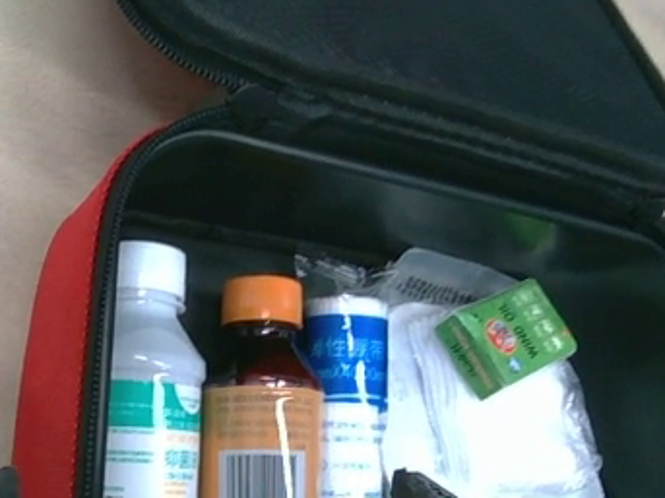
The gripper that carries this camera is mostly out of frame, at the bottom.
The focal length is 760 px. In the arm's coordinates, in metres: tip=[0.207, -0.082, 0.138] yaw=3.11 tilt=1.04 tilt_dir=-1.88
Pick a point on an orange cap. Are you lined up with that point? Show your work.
Orange cap: at (262, 301)
Where the gripper would land if lowered vertically: (96, 481)
Offset right in the image ≈ 0.059 m
Offset up in the image ≈ 0.061 m
Image right, in the arm's axes = (cos(yaw), sin(yaw)) = (cos(3.11), sin(3.11)) = (-1.000, 0.032)
Image up, in the arm's axes = (-sin(yaw), cos(yaw)) = (-0.032, -1.000)
Move = offset right × image right + offset up × image up = 0.059 × (-1.000, 0.032) + 0.061 × (-0.032, -1.000) = (-0.061, -0.059) m
Target = tip + move = (0.207, -0.082) + (-0.061, -0.059) = (0.146, -0.141) m
Length of the move = √((-0.061)² + (-0.059)²) = 0.085 m
Lined up (within 0.02 m)? 0.085 ≥ 0.02, so no
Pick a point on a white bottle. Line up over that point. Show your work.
White bottle: at (152, 415)
Where the gripper would land if lowered vertically: (96, 481)
Offset right in the image ≈ 0.015 m
Offset up in the image ≈ 0.019 m
Image right, in the arm's axes = (cos(yaw), sin(yaw)) = (cos(3.11), sin(3.11)) = (-1.000, 0.032)
Image up, in the arm's axes = (-sin(yaw), cos(yaw)) = (-0.032, -1.000)
Move = offset right × image right + offset up × image up = 0.015 × (-1.000, 0.032) + 0.019 × (-0.032, -1.000) = (-0.016, -0.019) m
Target = tip + move = (0.207, -0.082) + (-0.016, -0.019) = (0.191, -0.101) m
Length of the move = √((-0.016)² + (-0.019)²) = 0.025 m
Lined up to begin with (within 0.02 m)? 0.025 ≥ 0.02, so no
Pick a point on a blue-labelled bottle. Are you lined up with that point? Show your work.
Blue-labelled bottle: at (346, 400)
Where the gripper would land if lowered vertically: (96, 481)
Offset right in the image ≈ 0.095 m
Offset up in the image ≈ 0.029 m
Image right, in the arm's axes = (cos(yaw), sin(yaw)) = (cos(3.11), sin(3.11)) = (-1.000, 0.032)
Image up, in the arm's axes = (-sin(yaw), cos(yaw)) = (-0.032, -1.000)
Move = offset right × image right + offset up × image up = 0.095 × (-1.000, 0.032) + 0.029 × (-0.032, -1.000) = (-0.096, -0.026) m
Target = tip + move = (0.207, -0.082) + (-0.096, -0.026) = (0.111, -0.108) m
Length of the move = √((-0.096)² + (-0.026)²) = 0.099 m
Lined up (within 0.02 m)? 0.099 ≥ 0.02, so no
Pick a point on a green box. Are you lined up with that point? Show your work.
Green box: at (505, 336)
Where the gripper would land if lowered vertically: (96, 481)
Offset right in the image ≈ 0.163 m
Offset up in the image ≈ 0.056 m
Image right, in the arm's axes = (cos(yaw), sin(yaw)) = (cos(3.11), sin(3.11)) = (-1.000, 0.032)
Image up, in the arm's axes = (-sin(yaw), cos(yaw)) = (-0.032, -1.000)
Move = offset right × image right + offset up × image up = 0.163 × (-1.000, 0.032) + 0.056 × (-0.032, -1.000) = (-0.165, -0.051) m
Target = tip + move = (0.207, -0.082) + (-0.165, -0.051) = (0.042, -0.133) m
Length of the move = √((-0.165)² + (-0.051)²) = 0.173 m
Lined up (within 0.02 m)? 0.173 ≥ 0.02, so no
